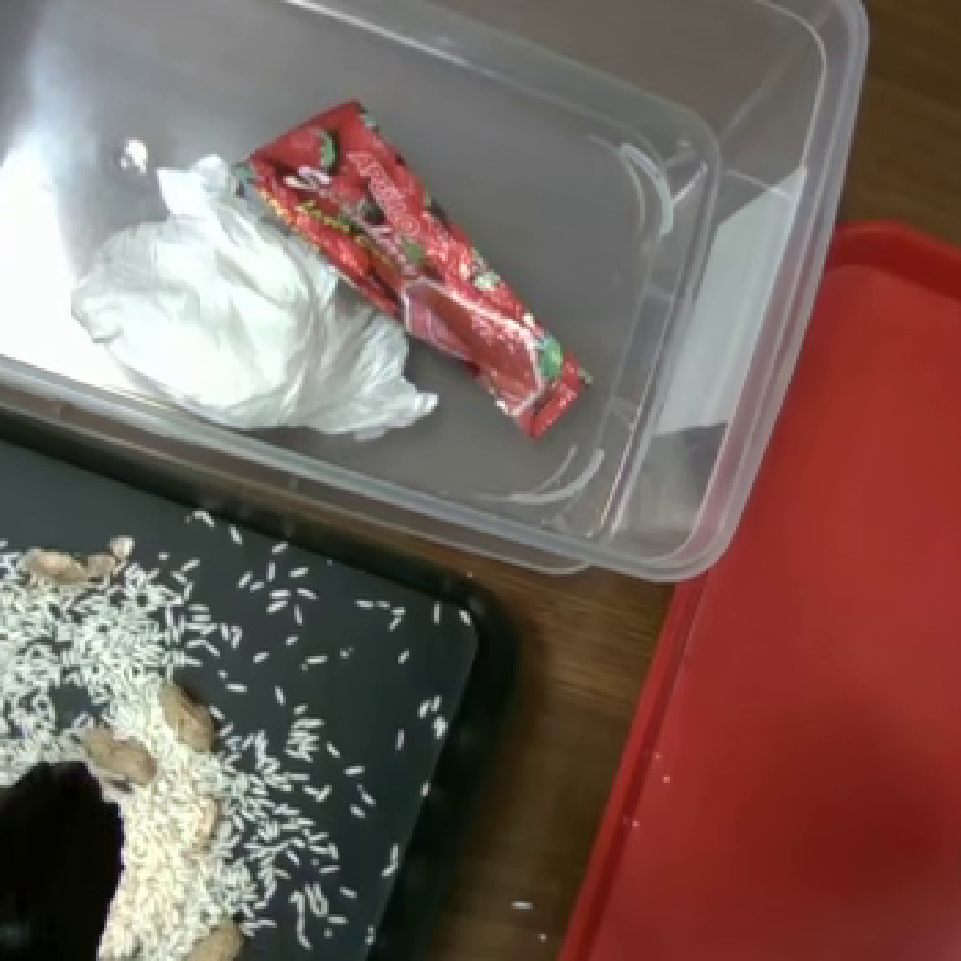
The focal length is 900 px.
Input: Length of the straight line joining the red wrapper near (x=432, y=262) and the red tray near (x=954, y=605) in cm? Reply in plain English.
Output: As the crow flies, the red wrapper to the red tray near (x=954, y=605) is 24.5 centimetres.
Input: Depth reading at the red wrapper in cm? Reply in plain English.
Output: The distance from the camera to the red wrapper comes out to 31.8 centimetres.
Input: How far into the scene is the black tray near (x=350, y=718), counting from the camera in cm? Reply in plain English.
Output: In this image, the depth of the black tray near (x=350, y=718) is roughly 31.6 centimetres.
